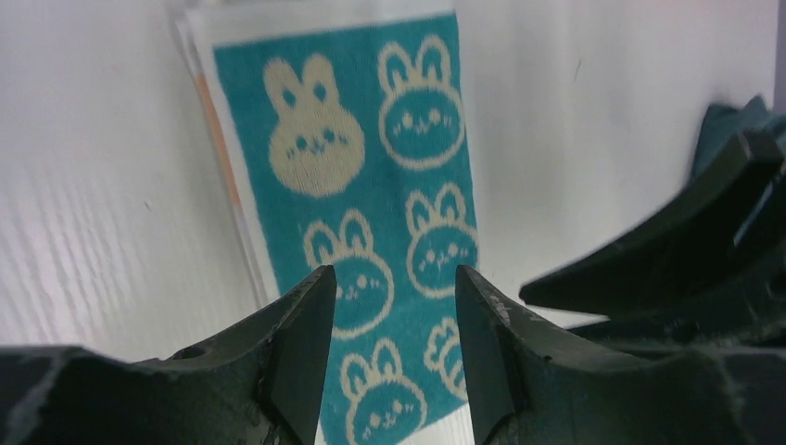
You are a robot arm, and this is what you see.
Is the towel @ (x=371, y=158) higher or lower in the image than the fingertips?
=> Higher.
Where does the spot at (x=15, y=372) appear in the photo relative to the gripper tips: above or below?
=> Below.
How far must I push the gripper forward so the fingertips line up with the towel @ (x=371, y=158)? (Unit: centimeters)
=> 8.4 cm.
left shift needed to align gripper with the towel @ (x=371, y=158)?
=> yes
